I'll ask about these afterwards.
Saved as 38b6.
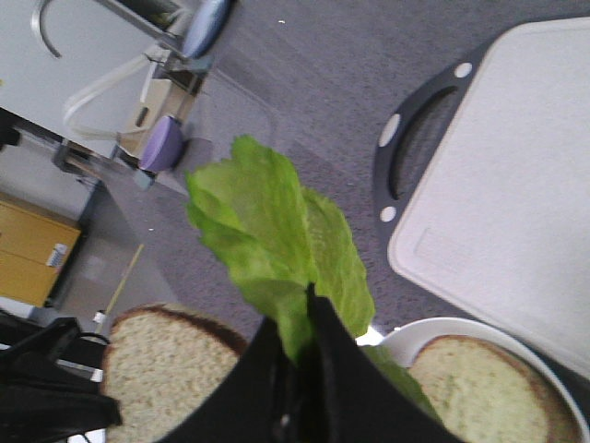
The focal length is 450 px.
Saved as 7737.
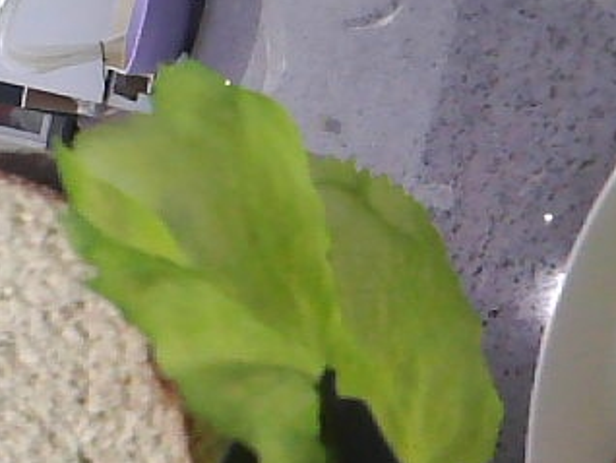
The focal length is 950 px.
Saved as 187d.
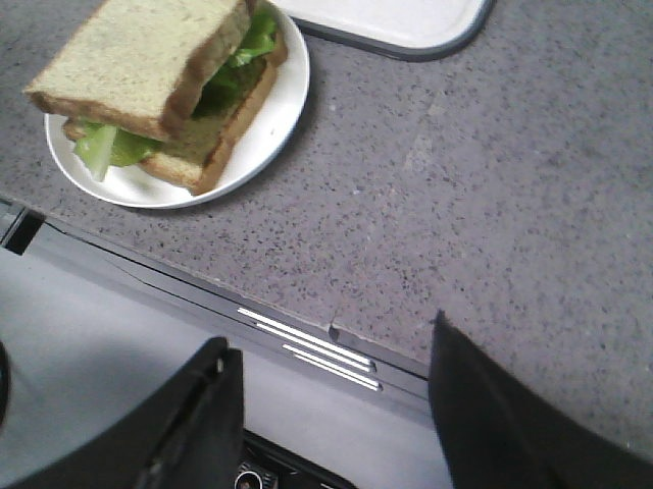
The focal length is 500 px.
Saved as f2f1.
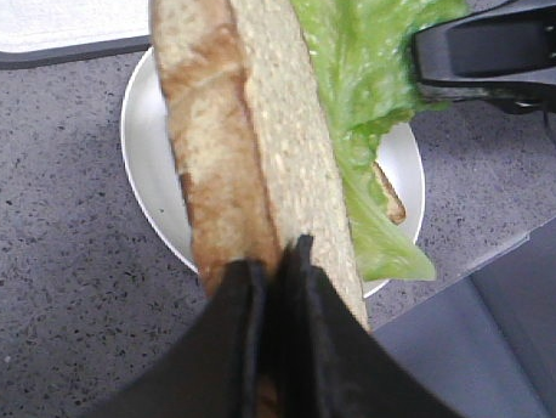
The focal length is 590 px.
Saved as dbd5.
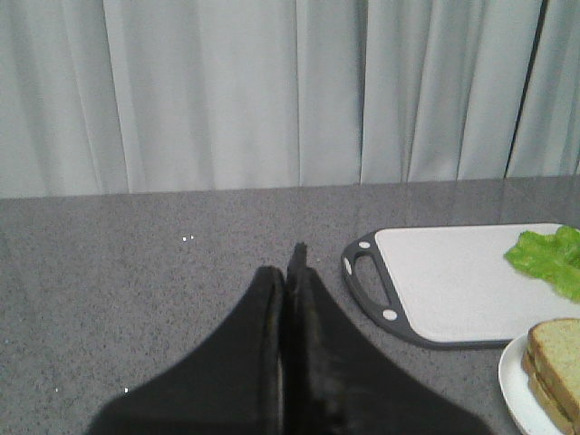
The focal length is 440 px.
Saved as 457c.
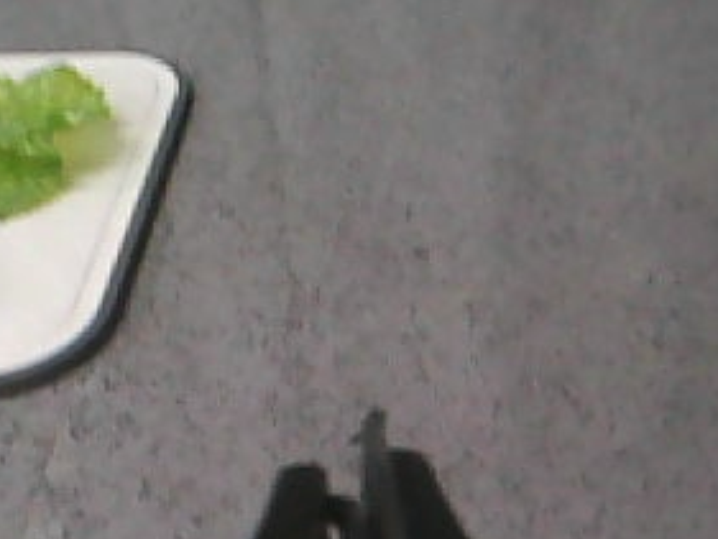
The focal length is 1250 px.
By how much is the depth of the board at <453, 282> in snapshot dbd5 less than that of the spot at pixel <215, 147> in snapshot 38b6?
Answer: 31.5 cm
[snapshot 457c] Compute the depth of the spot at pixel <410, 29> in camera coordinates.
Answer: 64.4 cm
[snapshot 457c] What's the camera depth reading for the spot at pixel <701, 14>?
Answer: 64.0 cm
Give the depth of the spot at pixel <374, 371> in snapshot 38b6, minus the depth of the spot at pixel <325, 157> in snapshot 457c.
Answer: -47.5 cm
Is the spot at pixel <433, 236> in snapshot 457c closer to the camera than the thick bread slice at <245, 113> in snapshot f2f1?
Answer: No
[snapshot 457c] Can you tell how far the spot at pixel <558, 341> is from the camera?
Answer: 45.4 cm
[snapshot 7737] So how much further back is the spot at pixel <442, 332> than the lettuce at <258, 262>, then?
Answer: 3.0 cm
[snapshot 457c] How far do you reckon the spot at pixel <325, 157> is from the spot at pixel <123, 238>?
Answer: 10.3 cm
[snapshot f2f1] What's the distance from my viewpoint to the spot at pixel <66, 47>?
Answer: 31.3 cm
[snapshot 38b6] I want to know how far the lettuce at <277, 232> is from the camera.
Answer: 11.8 cm
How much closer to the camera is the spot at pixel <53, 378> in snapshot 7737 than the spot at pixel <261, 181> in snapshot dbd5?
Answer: 64.0 cm
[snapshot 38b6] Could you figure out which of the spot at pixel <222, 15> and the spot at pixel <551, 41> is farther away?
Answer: The spot at pixel <222, 15>
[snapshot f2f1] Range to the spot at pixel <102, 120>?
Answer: 31.4 cm
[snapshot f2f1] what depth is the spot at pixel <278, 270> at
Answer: 11.9 cm
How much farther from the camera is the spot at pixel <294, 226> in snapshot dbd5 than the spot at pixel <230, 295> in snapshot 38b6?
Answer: 11.1 cm
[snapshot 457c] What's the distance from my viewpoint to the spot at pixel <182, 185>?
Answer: 54.2 cm
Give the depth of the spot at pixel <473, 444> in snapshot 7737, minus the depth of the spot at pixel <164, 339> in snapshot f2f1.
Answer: -14.1 cm
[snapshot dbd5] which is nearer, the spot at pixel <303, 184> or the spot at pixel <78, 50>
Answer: The spot at pixel <78, 50>
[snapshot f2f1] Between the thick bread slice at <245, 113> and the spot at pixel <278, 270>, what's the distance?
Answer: 3.2 cm
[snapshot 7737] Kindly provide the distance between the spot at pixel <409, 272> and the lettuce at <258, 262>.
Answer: 3.7 cm
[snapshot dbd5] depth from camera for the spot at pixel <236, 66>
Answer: 73.3 cm
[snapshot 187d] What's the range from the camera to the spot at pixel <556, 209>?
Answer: 29.5 cm
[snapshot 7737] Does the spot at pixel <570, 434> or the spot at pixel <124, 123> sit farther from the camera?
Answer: The spot at pixel <570, 434>
